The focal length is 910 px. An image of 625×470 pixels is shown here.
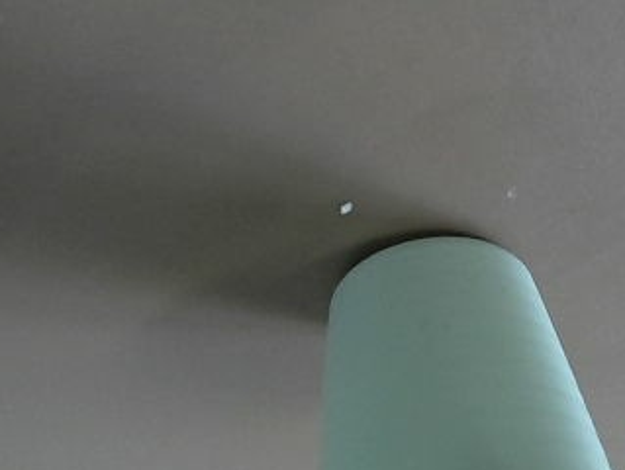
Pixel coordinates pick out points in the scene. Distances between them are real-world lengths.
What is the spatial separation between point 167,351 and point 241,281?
4.1 cm

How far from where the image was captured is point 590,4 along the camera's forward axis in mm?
177

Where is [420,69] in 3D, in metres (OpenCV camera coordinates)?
(0.023, -0.035, 0.190)

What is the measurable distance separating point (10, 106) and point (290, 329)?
0.358 feet

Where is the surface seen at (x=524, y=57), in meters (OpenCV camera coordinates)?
(0.045, -0.038, 0.188)

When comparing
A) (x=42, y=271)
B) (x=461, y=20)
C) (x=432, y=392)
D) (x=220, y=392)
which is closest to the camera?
(x=461, y=20)

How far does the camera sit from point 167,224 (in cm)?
22.8

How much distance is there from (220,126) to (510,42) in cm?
6.6

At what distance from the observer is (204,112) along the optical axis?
19.8 centimetres

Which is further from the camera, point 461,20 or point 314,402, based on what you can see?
point 314,402

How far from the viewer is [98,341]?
26.9 centimetres

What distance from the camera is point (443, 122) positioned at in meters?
0.203

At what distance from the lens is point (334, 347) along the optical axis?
0.234 meters

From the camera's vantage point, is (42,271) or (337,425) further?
(42,271)

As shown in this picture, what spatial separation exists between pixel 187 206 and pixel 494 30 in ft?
0.284

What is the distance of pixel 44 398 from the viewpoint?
0.292 m

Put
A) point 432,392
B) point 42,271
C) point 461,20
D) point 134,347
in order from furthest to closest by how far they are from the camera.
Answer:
1. point 134,347
2. point 42,271
3. point 432,392
4. point 461,20

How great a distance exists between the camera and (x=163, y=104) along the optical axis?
195 mm

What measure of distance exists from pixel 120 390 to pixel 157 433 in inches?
1.25

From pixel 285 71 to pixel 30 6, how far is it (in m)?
0.050

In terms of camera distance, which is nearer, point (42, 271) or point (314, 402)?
point (42, 271)

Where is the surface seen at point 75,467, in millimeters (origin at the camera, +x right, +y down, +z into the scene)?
(-81, 80, 333)

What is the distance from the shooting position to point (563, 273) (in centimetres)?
25.4
